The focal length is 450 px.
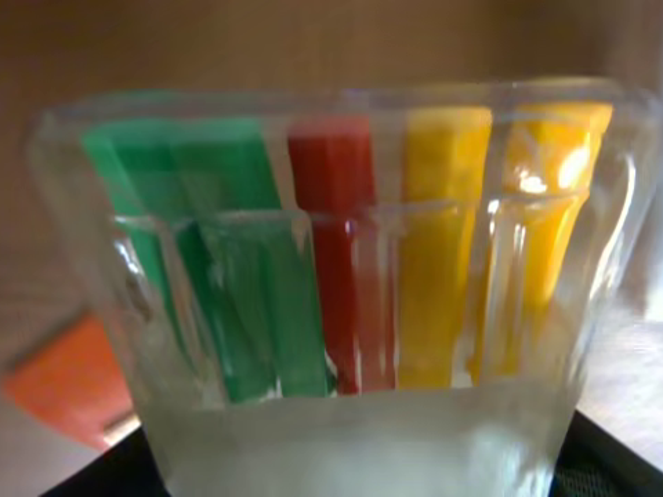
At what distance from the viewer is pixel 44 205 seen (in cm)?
21.1

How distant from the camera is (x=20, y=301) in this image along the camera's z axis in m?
0.231

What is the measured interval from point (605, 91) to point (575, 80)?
0.043 ft

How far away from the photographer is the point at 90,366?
0.237m

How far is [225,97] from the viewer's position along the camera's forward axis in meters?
0.185

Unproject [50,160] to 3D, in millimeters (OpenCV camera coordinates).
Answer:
(-120, -38, 202)

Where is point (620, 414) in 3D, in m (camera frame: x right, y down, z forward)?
(0.150, 0.087, 0.219)

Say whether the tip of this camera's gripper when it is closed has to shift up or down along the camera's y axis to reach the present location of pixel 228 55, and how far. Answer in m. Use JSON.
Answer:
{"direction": "up", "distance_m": 0.110}

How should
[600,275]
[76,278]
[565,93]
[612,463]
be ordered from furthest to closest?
[76,278] → [600,275] → [565,93] → [612,463]

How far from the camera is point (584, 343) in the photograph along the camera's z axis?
0.677 feet

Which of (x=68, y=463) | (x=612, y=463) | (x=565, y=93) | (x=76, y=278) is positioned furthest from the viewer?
(x=68, y=463)

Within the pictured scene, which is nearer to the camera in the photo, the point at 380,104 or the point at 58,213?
the point at 380,104

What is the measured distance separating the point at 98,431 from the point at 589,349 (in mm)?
261

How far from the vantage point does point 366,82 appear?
176 mm

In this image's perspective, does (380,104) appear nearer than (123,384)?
Yes

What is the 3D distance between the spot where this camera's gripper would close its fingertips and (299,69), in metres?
0.135

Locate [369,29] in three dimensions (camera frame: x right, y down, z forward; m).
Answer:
(0.015, -0.084, 0.170)

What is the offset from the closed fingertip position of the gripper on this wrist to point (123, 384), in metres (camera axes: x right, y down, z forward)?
(-0.113, 0.035, 0.142)

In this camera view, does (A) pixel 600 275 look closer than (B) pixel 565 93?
No

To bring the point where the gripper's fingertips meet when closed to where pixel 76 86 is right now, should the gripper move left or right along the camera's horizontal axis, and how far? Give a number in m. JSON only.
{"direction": "left", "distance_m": 0.110}

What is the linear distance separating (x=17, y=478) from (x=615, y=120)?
14.40 inches

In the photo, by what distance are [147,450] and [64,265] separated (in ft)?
0.597

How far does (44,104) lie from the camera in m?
0.195

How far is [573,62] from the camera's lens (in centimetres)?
16.5

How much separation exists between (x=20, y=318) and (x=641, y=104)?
0.300 metres

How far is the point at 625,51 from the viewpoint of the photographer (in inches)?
6.37

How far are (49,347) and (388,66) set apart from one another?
215 mm
